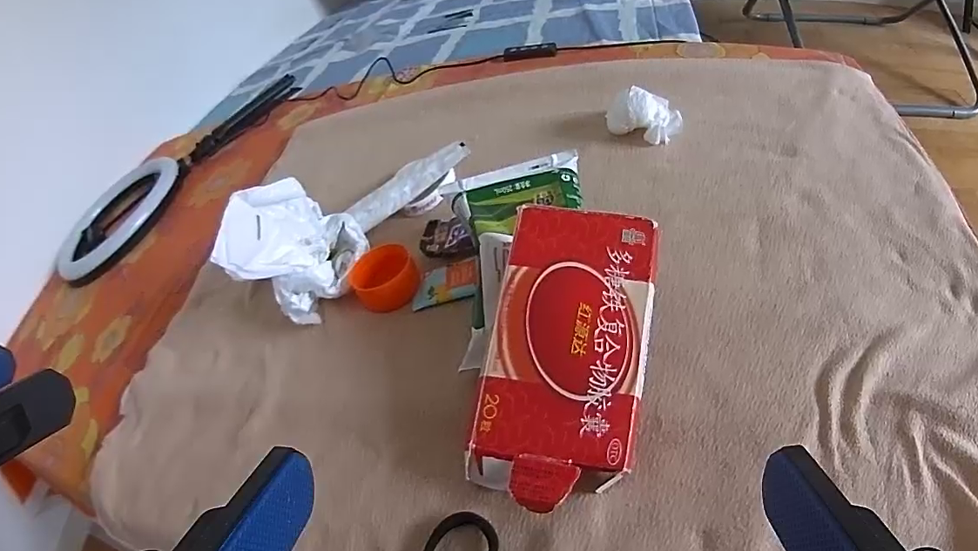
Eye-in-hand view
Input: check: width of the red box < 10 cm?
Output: Yes
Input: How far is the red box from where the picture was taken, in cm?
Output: From where the picture was taken, the red box is about 25.4 cm away.
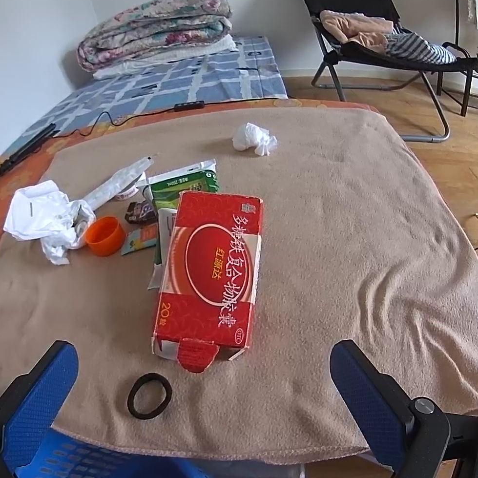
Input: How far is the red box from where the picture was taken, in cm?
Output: From where the picture was taken, the red box is about 24.1 cm away.
